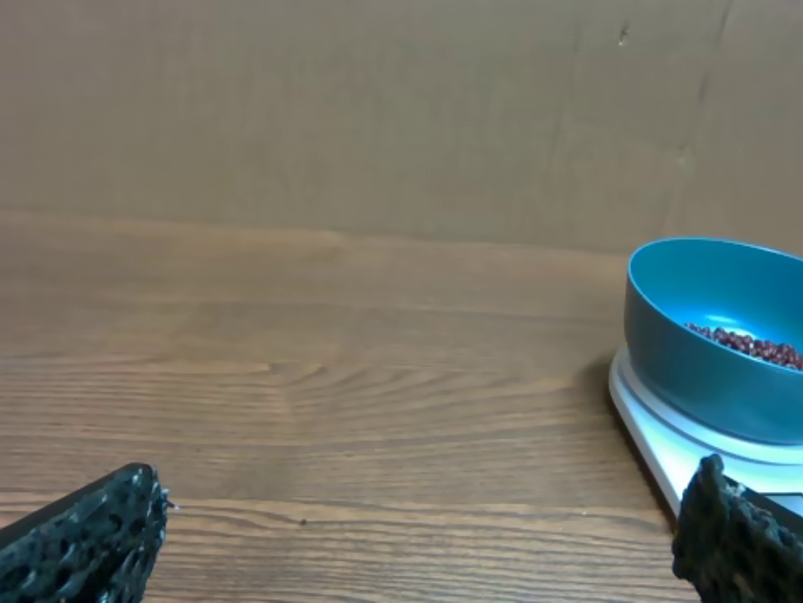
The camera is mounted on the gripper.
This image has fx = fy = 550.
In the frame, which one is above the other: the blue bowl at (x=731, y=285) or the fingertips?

The blue bowl at (x=731, y=285).

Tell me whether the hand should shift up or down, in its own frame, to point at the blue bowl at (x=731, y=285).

Down.

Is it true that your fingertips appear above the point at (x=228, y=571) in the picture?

Yes.

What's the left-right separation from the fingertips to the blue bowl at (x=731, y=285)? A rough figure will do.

0.23m right.

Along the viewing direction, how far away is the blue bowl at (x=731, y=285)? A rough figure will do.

Around 0.41m.

